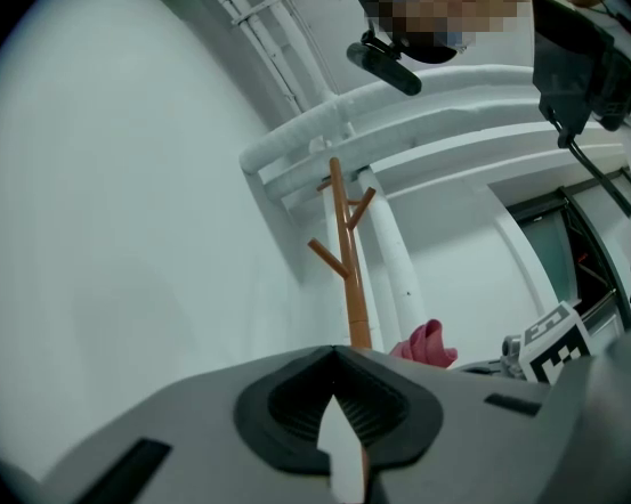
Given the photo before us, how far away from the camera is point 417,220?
73.7 cm

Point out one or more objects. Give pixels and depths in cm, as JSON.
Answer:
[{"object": "pole", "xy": [347, 258], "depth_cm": 30.8}, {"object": "cloth", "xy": [426, 343], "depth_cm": 13.6}]

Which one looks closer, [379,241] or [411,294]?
[411,294]

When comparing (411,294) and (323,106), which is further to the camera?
(323,106)

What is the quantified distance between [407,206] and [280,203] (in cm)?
68.2

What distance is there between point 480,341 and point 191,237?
39.56 inches

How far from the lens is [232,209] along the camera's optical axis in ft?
2.003

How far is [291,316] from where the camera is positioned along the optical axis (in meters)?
0.732

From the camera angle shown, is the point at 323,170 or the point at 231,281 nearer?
the point at 231,281

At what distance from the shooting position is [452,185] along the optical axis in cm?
71.8

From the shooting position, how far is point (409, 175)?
82.2 centimetres

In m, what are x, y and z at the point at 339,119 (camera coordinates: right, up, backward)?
(0.084, 0.520, -0.581)

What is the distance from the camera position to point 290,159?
117.6 centimetres

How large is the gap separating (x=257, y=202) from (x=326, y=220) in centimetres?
32.9

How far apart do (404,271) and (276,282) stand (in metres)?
0.505

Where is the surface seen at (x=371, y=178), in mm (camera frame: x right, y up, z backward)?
(247, 336, -726)

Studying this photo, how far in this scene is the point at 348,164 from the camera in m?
0.724

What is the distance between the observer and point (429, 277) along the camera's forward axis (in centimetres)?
60.8
